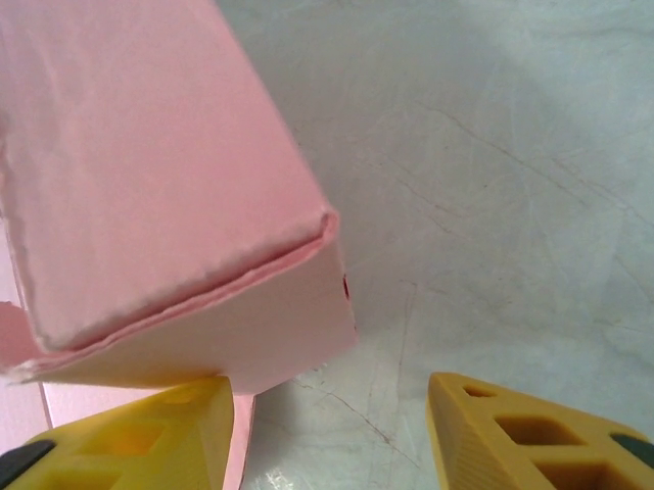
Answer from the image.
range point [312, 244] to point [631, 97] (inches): 5.9
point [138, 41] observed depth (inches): 2.8
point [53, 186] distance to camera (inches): 2.5
